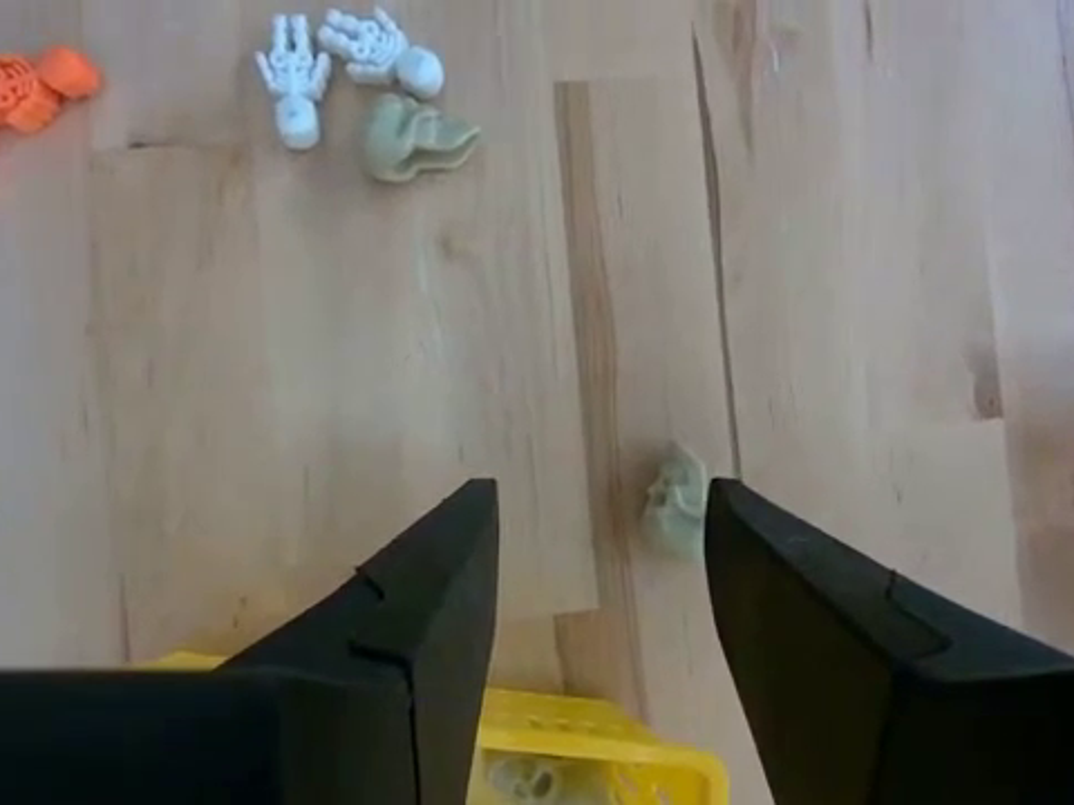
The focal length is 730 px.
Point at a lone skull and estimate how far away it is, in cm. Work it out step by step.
Location: (676, 497)
Edge pixels: (670, 554), (681, 445)
Size in the image = sqrt((681 - 670)^2 + (554 - 445)^2) = 110 px
True size: about 3.2 cm
Distance = focal length * true size / size in the image = 730 * 3.2 / 110 = 21.2 cm
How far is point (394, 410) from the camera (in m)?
0.207
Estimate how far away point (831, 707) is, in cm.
7.0
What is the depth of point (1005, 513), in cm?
22.2
